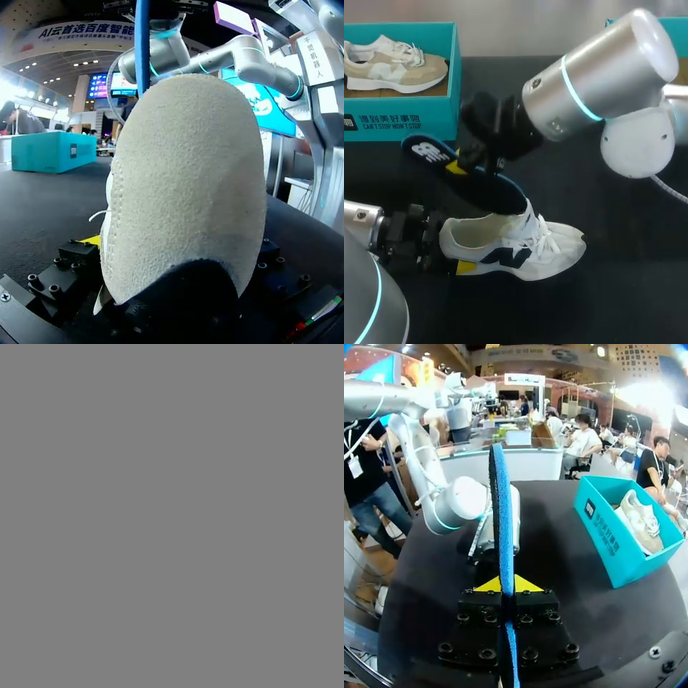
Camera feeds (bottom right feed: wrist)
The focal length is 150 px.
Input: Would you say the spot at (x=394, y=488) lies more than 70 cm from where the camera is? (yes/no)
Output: yes
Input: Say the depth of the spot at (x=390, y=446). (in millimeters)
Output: 861 mm
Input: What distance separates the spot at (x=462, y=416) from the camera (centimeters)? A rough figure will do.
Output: 137 cm
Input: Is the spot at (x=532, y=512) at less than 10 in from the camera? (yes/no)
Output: no
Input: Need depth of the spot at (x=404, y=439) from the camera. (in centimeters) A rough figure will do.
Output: 30 cm
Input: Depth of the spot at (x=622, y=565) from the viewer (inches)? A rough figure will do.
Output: 12 in
